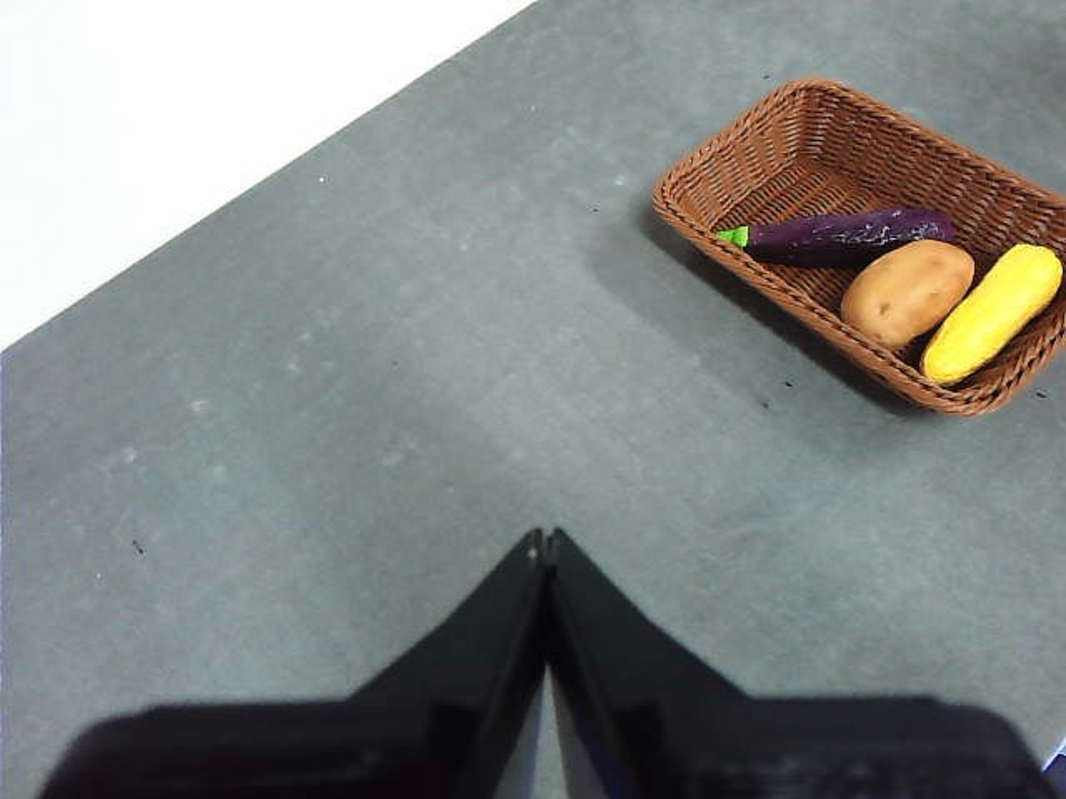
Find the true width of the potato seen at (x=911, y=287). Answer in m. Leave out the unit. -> 0.06
